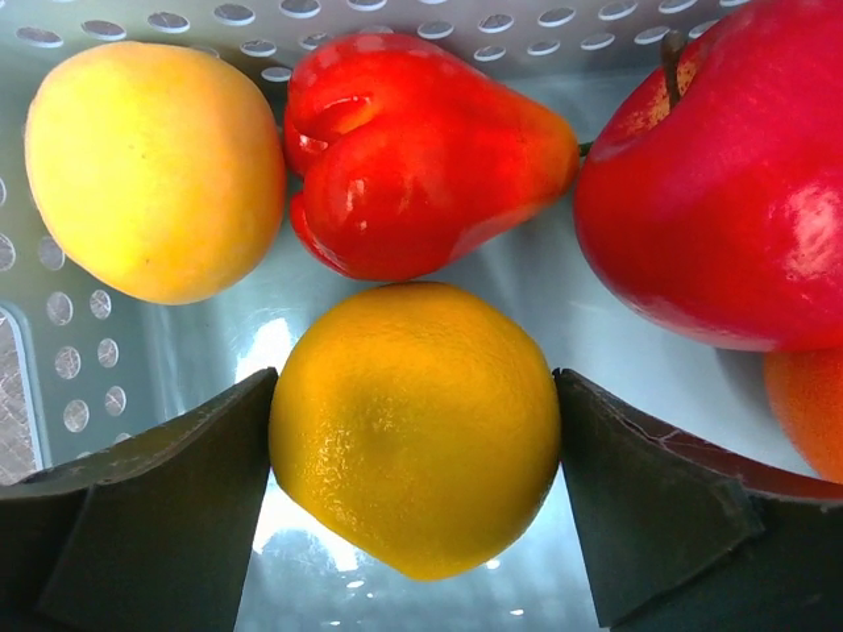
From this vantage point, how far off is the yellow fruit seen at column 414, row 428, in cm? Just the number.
10.7

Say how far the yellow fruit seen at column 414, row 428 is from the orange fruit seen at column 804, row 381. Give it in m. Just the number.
0.104

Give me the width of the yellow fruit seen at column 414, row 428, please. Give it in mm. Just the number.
67

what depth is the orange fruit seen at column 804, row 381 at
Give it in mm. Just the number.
132

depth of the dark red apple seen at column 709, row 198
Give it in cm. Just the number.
10.1

